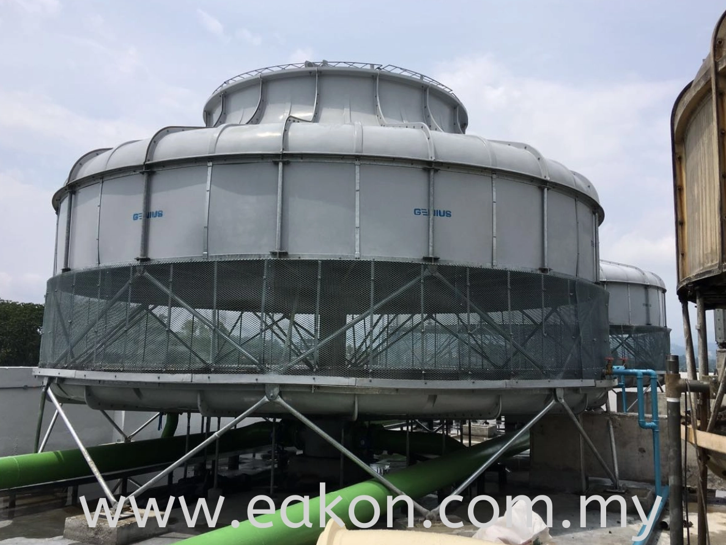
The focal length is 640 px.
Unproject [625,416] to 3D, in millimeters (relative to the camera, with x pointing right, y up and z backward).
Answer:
(6922, -3783, -16757)

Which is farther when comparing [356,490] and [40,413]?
[40,413]

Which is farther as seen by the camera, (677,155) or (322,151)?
(322,151)

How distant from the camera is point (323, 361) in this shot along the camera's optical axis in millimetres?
11956

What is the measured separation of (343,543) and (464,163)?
9010 millimetres

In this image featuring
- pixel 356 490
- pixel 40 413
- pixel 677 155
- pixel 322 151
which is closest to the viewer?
pixel 677 155

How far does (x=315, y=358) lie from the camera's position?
11568 mm

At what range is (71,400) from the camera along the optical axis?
585 inches

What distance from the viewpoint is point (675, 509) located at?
7.21m

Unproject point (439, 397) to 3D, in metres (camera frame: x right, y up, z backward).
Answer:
(1.44, -2.35, -12.04)

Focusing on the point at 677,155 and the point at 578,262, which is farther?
the point at 578,262

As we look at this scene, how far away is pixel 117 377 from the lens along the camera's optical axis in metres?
12.3

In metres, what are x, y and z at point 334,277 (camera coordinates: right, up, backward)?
(-0.55, -0.09, -12.21)

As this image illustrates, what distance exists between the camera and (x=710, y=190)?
24.1 ft

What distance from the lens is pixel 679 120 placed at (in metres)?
8.32

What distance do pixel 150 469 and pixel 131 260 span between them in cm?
586

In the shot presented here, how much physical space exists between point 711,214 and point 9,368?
1917 cm

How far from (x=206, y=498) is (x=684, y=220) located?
1181cm

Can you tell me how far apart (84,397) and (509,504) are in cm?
917

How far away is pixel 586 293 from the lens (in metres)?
14.7

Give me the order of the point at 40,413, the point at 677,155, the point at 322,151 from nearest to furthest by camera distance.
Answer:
the point at 677,155 < the point at 322,151 < the point at 40,413

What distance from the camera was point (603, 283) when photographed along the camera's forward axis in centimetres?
3218

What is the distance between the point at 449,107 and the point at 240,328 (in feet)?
31.9
